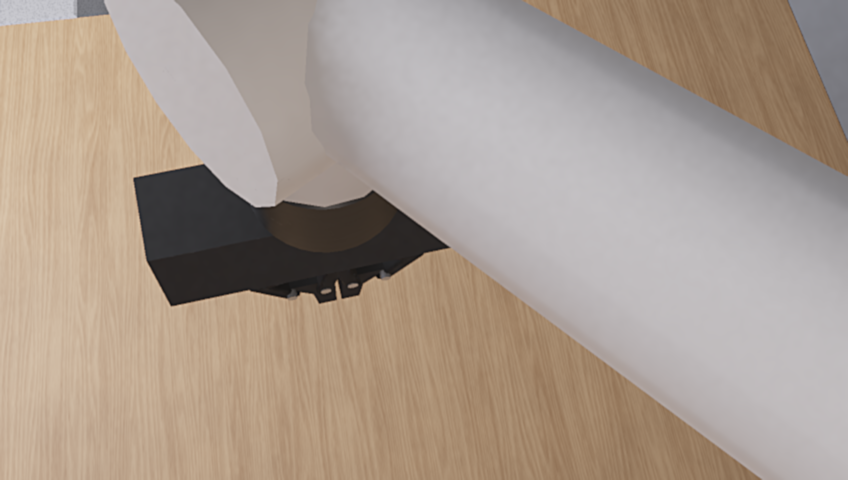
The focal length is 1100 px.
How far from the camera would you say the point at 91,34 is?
107.8cm

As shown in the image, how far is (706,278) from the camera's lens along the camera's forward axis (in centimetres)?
20.4

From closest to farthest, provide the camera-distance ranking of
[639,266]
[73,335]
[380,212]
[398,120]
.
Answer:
1. [639,266]
2. [398,120]
3. [380,212]
4. [73,335]

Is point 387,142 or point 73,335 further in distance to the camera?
point 73,335

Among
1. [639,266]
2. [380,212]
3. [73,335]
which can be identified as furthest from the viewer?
[73,335]

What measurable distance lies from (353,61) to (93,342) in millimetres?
710

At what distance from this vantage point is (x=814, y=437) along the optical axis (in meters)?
0.192

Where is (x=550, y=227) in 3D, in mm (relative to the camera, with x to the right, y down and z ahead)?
(26, -3, 225)

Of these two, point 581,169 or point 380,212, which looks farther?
point 380,212

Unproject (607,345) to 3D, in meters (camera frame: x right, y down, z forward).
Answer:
(0.037, 0.022, 0.225)

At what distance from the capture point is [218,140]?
0.300 meters

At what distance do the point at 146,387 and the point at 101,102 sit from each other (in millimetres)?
299

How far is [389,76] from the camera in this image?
0.251 meters

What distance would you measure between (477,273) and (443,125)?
0.708 m

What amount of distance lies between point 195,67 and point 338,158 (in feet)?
0.139

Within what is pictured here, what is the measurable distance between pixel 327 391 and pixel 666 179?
700 mm

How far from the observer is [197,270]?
420mm

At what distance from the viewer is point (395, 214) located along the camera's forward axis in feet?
1.365

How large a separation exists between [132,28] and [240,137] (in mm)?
49

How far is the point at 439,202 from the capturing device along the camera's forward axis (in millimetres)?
248

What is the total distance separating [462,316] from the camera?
925 millimetres

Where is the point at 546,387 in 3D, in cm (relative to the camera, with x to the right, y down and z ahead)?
(9.9, 12.0, 89.3)

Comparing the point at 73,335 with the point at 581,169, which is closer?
the point at 581,169
